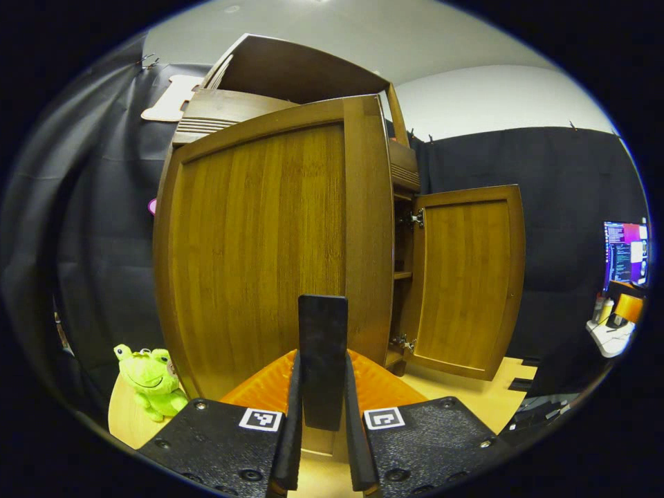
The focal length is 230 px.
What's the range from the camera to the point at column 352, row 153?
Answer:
15.8 centimetres or so.
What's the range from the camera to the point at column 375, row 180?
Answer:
15.5 centimetres or so.
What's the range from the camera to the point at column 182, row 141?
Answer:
21.5 centimetres or so.
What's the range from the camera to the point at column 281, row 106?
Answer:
30.7 centimetres or so.
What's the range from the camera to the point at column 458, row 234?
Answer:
43.4 centimetres or so.
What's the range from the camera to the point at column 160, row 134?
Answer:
43.7 centimetres or so.
